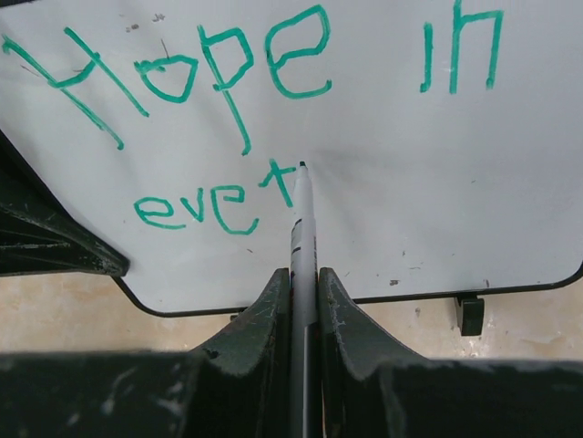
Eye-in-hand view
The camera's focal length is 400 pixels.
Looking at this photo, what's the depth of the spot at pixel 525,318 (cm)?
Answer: The spot at pixel 525,318 sits about 25.6 centimeters away.
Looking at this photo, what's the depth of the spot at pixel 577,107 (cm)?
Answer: The spot at pixel 577,107 sits about 16.2 centimeters away.
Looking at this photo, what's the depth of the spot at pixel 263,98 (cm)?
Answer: The spot at pixel 263,98 sits about 17.4 centimeters away.
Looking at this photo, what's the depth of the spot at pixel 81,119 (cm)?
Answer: The spot at pixel 81,119 sits about 19.0 centimeters away.
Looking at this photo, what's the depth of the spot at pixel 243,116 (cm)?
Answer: The spot at pixel 243,116 sits about 18.1 centimeters away.
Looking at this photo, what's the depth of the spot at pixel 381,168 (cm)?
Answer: The spot at pixel 381,168 sits about 19.3 centimeters away.
